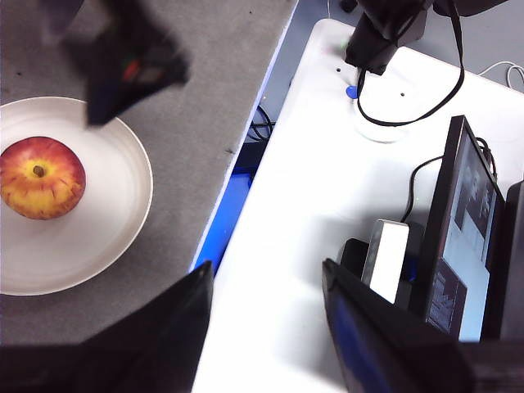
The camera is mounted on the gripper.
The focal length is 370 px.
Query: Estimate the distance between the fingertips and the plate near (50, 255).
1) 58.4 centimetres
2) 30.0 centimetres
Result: 2
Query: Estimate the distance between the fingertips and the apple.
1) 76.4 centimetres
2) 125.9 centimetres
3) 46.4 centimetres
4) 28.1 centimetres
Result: 4
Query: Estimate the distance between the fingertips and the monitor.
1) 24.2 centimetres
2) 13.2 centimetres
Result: 1
